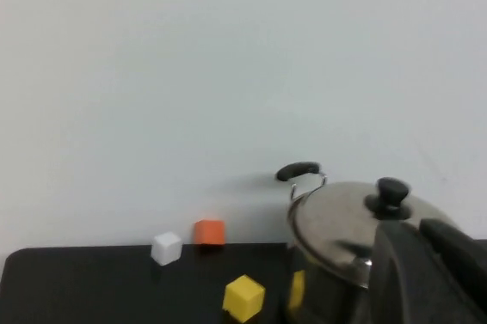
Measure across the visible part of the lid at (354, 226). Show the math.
Physical span ≈ 14.1 cm
Edge pixels: (310, 257), (408, 189)
Span in pixels = √((408 - 310)² + (257 - 189)²) = 119 px
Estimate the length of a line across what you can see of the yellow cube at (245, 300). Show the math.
Physical span ≈ 5.3 cm
Edge pixels: (226, 287), (260, 310)
Span in pixels = √((260 - 226)² + (310 - 287)²) = 41 px
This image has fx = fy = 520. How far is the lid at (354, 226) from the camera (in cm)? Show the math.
Distance = focal length × physical span / span in pixels = 520 × 14.1 / 119 = 61.6 cm
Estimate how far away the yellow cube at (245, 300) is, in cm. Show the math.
Distance = focal length × physical span / span in pixels = 520 × 5.3 / 41 = 67.2 cm
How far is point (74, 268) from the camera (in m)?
0.713
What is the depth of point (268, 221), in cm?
83.8
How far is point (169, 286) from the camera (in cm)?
70.2
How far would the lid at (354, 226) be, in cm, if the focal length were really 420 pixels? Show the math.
Distance = focal length × physical span / span in pixels = 420 × 14.1 / 119 = 49.8 cm
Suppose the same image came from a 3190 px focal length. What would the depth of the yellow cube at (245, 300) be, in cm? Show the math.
Distance = focal length × physical span / span in pixels = 3190 × 5.3 / 41 = 412.4 cm
